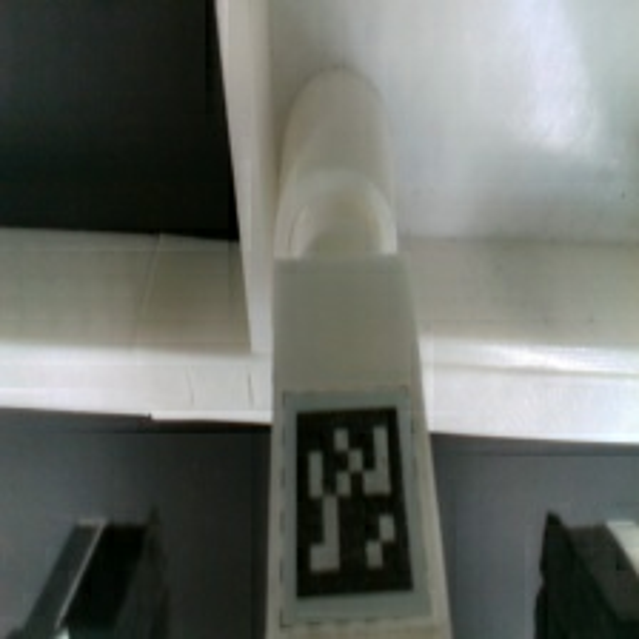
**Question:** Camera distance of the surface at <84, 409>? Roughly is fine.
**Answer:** Around 6 in

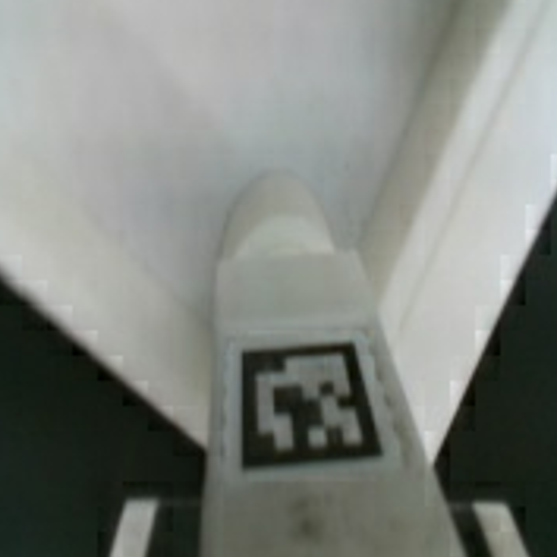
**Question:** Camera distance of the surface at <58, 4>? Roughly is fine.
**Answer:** Around 5 in

